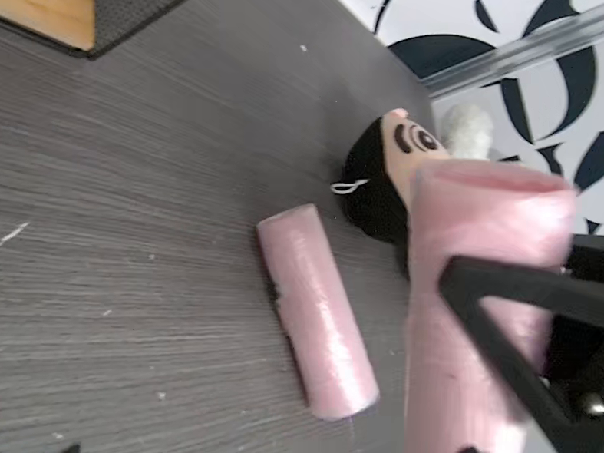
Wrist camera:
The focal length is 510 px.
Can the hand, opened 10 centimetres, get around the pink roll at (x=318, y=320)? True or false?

true

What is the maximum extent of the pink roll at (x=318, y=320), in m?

0.141

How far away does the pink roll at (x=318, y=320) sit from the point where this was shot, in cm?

35.2

